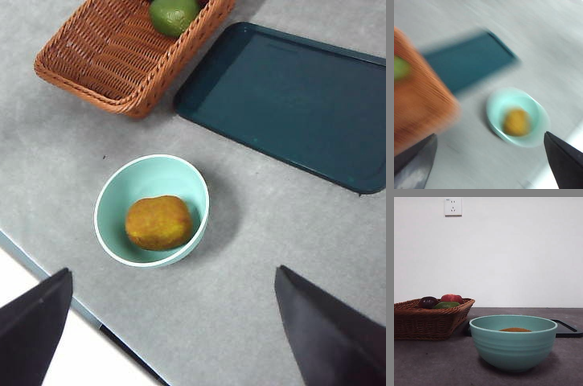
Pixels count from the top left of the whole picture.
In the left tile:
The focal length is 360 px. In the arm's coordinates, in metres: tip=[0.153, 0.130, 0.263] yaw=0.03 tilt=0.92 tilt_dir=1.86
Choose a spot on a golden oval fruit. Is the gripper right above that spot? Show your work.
Golden oval fruit: pixel (158, 223)
Spot straight below the gripper: (258, 352)
Error right in the picture ~ -0.080 m
Error up in the picture ~ 0.113 m
Picture right, in the arm's axes = (cos(yaw), sin(yaw)) = (cos(0.03), sin(0.03)) = (1.000, 0.030)
Picture up, in the arm's axes = (-sin(yaw), cos(yaw)) = (-0.030, 1.000)
Move = error right * picture right + error up * picture up = -0.080 * (1.000, 0.030) + 0.113 * (-0.030, 1.000) = (-0.083, 0.111) m
Target = tip + move = (0.153, 0.130) + (-0.083, 0.111) = (0.070, 0.241) m
Distance to move = sqrt((-0.083)**2 + 0.111**2) = 0.139 m
Lined up (within 0.02 m)? 0.139 >= 0.02, so no
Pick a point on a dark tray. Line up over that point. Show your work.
Dark tray: pixel (304, 100)
Spot straight below the gripper: (258, 352)
Error right in the picture ~ 0.082 m
Error up in the picture ~ 0.265 m
Picture right, in the arm's axes = (cos(yaw), sin(yaw)) = (cos(0.03), sin(0.03)) = (1.000, 0.030)
Picture up, in the arm's axes = (-sin(yaw), cos(yaw)) = (-0.030, 1.000)
Move = error right * picture right + error up * picture up = 0.082 * (1.000, 0.030) + 0.265 * (-0.030, 1.000) = (0.074, 0.267) m
Target = tip + move = (0.153, 0.130) + (0.074, 0.267) = (0.227, 0.397) m
Distance to move = sqrt(0.074**2 + 0.267**2) = 0.277 m
Lined up before moving (within 0.02 m)? 0.277 >= 0.02, so no
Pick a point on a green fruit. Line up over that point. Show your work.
Green fruit: pixel (174, 13)
Spot straight below the gripper: (258, 352)
Error right in the picture ~ -0.054 m
Error up in the picture ~ 0.393 m
Picture right, in the arm's axes = (cos(yaw), sin(yaw)) = (cos(0.03), sin(0.03)) = (1.000, 0.030)
Picture up, in the arm's axes = (-sin(yaw), cos(yaw)) = (-0.030, 1.000)
Move = error right * picture right + error up * picture up = -0.054 * (1.000, 0.030) + 0.393 * (-0.030, 1.000) = (-0.066, 0.391) m
Target = tip + move = (0.153, 0.130) + (-0.066, 0.391) = (0.087, 0.521) m
Distance to move = sqrt((-0.066)**2 + 0.391**2) = 0.397 m
Lined up before moving (within 0.02 m)? 0.397 >= 0.02, so no
